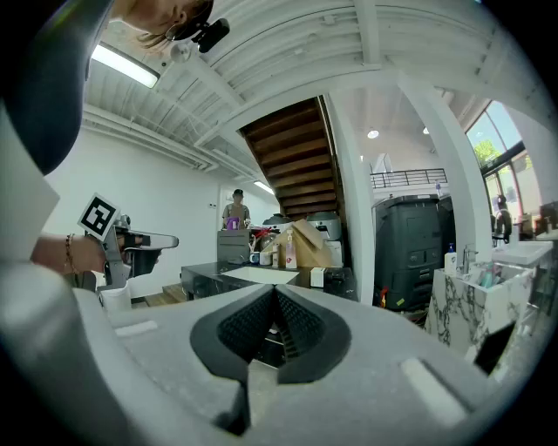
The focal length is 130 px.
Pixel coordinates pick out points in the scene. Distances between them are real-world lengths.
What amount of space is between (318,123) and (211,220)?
2746 mm

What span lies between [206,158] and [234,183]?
1142 mm

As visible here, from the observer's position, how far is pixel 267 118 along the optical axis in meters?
1.719

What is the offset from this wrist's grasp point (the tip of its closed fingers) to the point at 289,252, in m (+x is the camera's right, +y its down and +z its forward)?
(0.090, 0.163, 0.758)

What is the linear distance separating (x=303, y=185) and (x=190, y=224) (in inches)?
93.91

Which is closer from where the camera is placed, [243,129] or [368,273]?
[368,273]

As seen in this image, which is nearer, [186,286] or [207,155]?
[186,286]

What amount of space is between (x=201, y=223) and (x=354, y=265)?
9.179ft

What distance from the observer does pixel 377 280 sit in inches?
36.60

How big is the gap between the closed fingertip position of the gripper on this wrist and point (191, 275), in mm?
819

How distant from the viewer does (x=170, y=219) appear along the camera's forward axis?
2025 millimetres

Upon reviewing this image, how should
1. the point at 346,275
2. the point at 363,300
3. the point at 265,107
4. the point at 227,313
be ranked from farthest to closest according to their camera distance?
1. the point at 265,107
2. the point at 363,300
3. the point at 346,275
4. the point at 227,313

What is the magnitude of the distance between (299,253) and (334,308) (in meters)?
0.845

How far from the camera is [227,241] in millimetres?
1399

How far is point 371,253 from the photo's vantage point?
84.8 centimetres

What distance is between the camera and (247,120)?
154.3cm

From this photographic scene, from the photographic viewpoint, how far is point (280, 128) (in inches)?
69.70

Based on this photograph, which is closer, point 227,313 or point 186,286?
point 227,313

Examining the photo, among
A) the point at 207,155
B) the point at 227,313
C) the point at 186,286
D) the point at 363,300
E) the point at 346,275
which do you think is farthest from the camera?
the point at 207,155

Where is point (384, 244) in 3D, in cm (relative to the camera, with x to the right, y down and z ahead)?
(90.8, 20.6, 92.3)

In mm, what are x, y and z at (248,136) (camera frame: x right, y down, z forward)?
(-465, -1366, 1911)

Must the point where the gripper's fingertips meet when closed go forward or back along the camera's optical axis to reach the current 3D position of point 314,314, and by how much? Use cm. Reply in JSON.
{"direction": "back", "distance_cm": 4.1}

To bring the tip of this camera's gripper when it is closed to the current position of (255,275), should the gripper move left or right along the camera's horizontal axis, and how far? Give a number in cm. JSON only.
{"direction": "left", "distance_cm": 10.6}

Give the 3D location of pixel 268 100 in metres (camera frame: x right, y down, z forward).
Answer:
(-0.092, -1.436, 1.258)

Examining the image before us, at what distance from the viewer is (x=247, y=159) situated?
2.724 meters

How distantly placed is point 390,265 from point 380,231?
301mm

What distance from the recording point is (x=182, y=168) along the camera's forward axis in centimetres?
225.4
